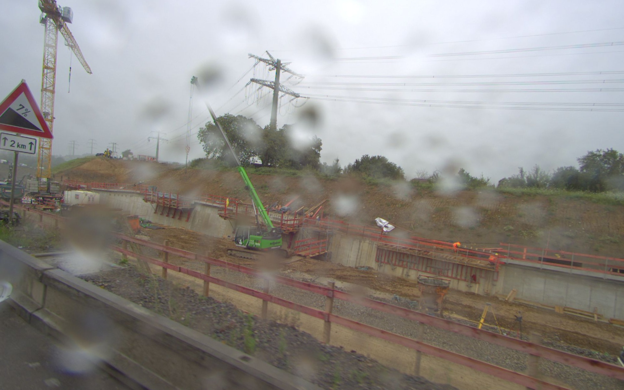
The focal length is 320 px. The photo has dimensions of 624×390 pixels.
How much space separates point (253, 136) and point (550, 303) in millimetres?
64040

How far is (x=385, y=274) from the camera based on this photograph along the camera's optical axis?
84.0 feet

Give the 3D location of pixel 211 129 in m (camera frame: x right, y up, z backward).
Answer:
(-24.90, 17.39, -78.47)

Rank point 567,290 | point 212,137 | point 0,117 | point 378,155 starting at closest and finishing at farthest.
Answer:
1. point 0,117
2. point 567,290
3. point 378,155
4. point 212,137

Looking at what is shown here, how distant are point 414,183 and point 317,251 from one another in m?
17.5

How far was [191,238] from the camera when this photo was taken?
34332 mm

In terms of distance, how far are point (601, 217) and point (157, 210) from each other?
5709 centimetres

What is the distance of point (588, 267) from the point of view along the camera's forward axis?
2408cm

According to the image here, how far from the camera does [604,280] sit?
72.4 feet

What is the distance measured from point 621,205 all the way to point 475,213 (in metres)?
11.8

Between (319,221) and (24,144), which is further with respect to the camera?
(319,221)

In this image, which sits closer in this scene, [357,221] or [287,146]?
[357,221]

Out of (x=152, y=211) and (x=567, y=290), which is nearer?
(x=567, y=290)

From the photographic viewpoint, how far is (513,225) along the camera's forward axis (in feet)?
97.2

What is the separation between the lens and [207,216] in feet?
150

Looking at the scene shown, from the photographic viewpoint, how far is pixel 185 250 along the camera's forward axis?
2860 centimetres

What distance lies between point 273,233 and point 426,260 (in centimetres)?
1359

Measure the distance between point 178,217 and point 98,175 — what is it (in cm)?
4546

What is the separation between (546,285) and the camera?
77.5ft

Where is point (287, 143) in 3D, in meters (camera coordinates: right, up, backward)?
(-6.24, 13.82, -77.02)

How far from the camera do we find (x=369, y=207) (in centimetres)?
3806

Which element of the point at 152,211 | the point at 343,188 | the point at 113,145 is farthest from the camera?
the point at 152,211

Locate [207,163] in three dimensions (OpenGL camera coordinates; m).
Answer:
(-22.89, 8.28, -69.26)
